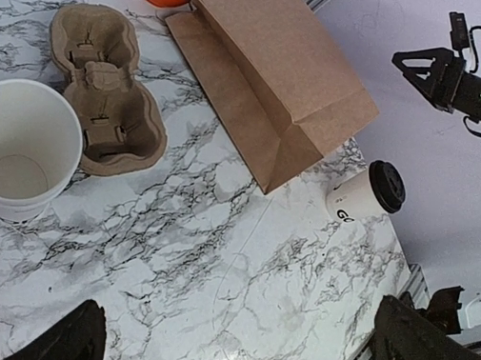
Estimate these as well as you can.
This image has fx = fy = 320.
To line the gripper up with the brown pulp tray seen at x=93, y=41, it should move 0.182 m to the left and 0.064 m up.
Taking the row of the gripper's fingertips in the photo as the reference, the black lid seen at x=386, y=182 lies above it.
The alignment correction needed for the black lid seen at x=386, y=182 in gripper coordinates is 0.228 m to the right and 0.144 m down.
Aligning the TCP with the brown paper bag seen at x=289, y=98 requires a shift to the right.
